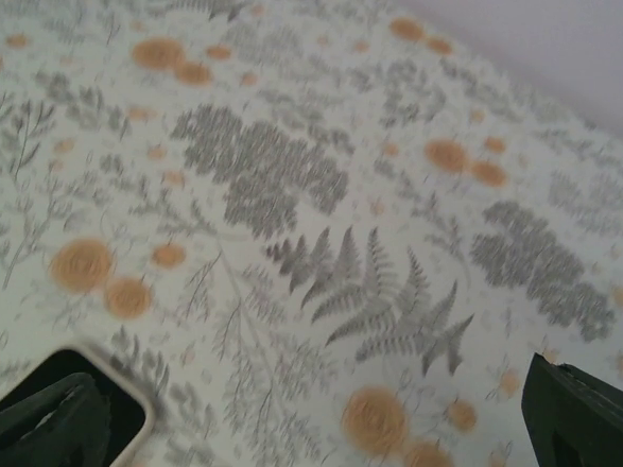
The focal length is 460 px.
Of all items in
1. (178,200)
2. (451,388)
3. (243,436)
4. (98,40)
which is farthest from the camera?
(98,40)

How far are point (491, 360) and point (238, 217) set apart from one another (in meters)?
0.206

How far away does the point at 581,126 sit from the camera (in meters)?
0.455

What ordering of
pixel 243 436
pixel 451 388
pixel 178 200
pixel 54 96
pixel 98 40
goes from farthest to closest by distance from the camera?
pixel 98 40 > pixel 54 96 > pixel 178 200 > pixel 451 388 > pixel 243 436

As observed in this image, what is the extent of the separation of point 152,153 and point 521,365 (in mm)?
314

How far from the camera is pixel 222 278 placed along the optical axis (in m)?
0.312

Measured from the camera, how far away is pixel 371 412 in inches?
11.02

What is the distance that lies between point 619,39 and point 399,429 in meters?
0.398

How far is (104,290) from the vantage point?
0.969 ft

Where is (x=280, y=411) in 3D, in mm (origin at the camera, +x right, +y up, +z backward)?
(-18, -106, -273)

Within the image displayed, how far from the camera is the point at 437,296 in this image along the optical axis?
32.9 cm

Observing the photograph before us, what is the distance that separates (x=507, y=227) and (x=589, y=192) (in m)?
0.102

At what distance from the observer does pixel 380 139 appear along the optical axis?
0.403m

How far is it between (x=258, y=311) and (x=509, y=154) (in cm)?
27.6

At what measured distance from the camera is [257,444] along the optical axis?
0.262 metres

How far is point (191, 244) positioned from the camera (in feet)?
1.057

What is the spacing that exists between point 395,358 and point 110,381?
175 millimetres

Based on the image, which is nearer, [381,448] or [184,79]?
[381,448]

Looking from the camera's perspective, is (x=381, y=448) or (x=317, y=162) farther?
(x=317, y=162)

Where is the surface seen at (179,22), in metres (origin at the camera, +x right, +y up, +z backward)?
(-0.130, 0.207, -0.447)

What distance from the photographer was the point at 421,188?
380mm

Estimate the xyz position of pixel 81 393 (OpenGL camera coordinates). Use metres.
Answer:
(-0.044, -0.031, -0.087)

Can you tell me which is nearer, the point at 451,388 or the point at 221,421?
the point at 221,421
